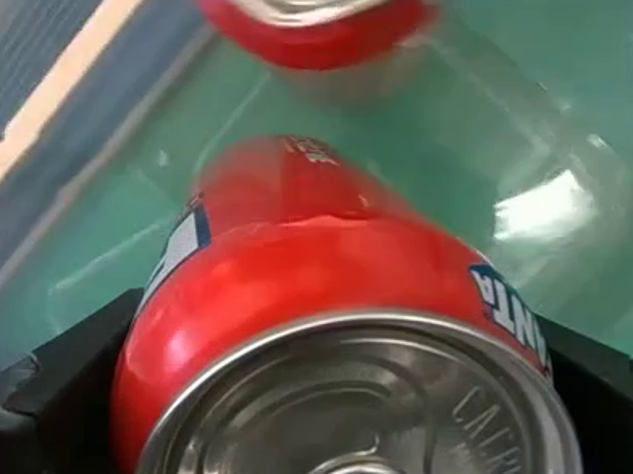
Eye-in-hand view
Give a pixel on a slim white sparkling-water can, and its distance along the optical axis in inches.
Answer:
Not found
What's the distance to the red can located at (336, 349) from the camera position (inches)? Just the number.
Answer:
2.4
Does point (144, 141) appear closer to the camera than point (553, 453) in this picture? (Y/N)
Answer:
N
